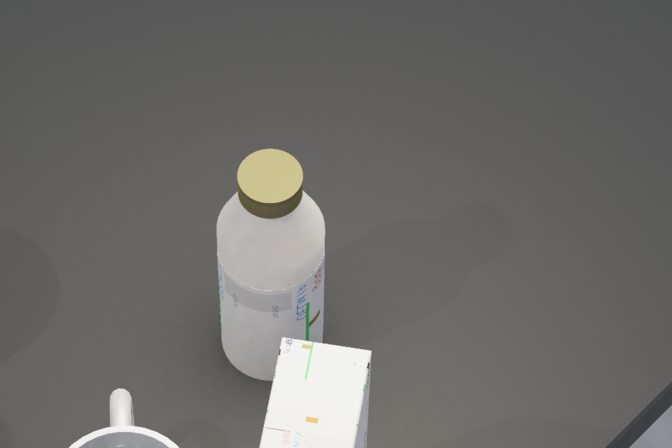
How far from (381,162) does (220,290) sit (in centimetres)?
15.2

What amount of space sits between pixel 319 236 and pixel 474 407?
13.5 centimetres

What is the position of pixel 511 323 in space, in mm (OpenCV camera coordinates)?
(89, 50, 1237)

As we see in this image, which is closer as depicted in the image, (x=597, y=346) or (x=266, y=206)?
(x=266, y=206)

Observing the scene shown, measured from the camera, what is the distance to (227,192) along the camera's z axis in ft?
4.19

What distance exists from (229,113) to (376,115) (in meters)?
0.08

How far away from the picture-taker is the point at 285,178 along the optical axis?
110.9 cm

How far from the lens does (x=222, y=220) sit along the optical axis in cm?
114.0

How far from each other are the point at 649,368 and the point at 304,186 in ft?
0.67

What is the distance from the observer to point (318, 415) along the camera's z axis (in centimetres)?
103.1

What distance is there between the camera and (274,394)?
103.7 cm

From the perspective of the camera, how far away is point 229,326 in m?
1.19

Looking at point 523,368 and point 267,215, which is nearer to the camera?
point 267,215

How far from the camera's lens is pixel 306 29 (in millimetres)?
1338

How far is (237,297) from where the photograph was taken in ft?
3.81

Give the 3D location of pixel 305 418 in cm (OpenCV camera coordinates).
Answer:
(-1.3, 8.3, 103.0)
